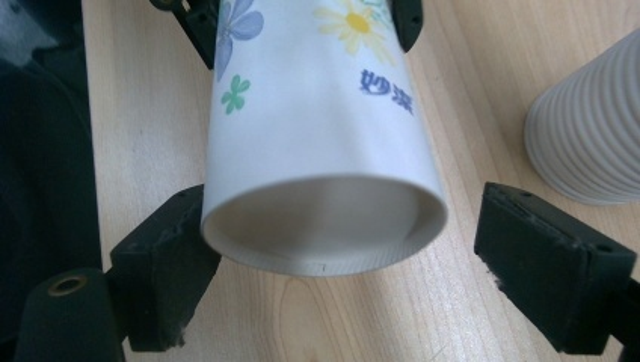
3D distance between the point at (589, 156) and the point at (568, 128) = 1.6 cm
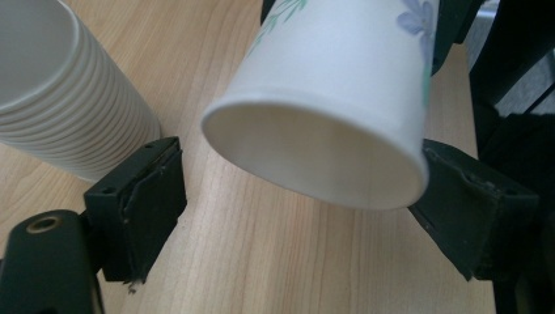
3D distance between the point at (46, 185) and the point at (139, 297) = 11.1 cm
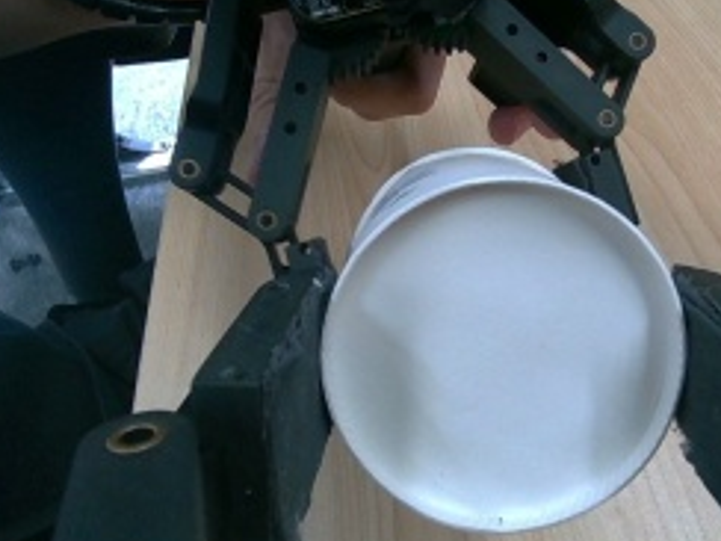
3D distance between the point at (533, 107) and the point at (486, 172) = 9.6 cm
